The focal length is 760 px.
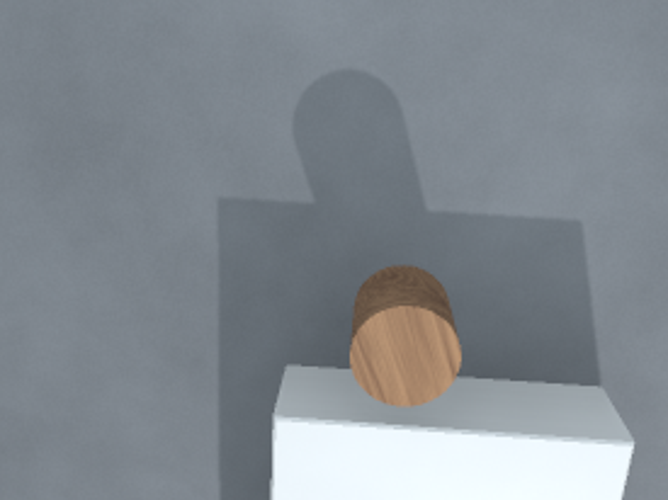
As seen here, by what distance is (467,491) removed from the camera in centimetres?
19.8

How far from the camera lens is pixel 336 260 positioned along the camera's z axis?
216 millimetres

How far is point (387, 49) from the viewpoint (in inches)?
7.84

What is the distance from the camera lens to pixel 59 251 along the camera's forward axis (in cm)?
22.0

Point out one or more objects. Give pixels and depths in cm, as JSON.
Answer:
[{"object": "cylinder", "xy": [404, 338], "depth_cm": 18.7}]

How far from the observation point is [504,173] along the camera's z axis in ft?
0.678
